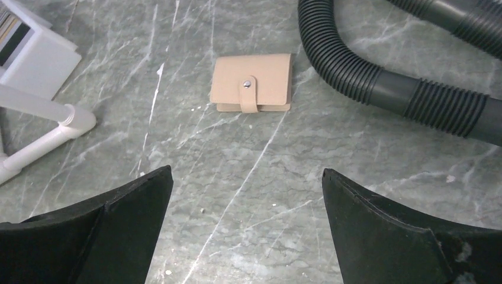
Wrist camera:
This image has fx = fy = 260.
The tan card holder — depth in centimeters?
~34.0 cm

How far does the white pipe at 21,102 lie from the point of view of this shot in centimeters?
~31.5 cm

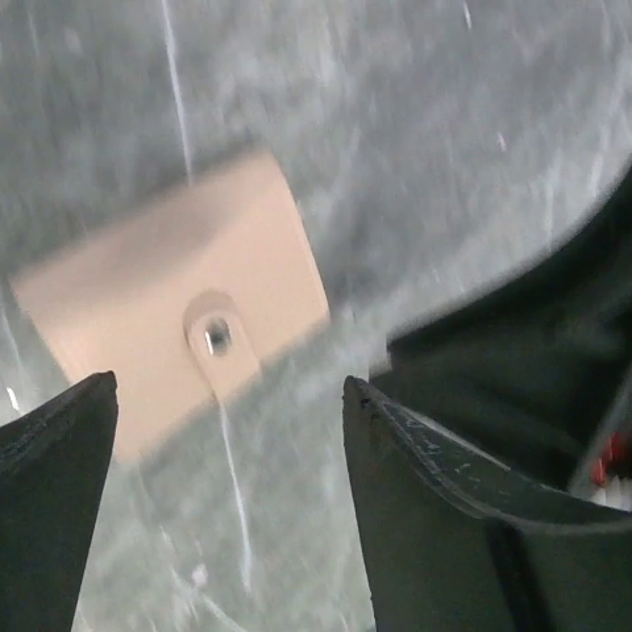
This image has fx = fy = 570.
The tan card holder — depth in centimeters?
~21.1 cm

